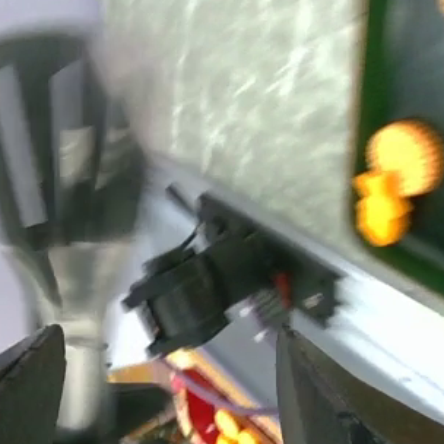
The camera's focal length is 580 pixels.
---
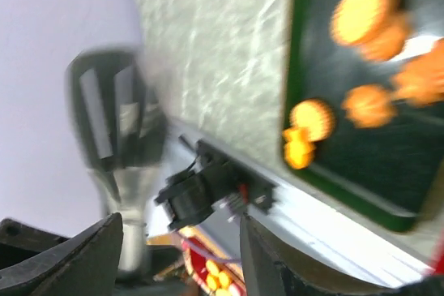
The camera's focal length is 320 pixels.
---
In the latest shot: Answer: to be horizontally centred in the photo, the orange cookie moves left.
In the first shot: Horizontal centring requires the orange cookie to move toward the left.
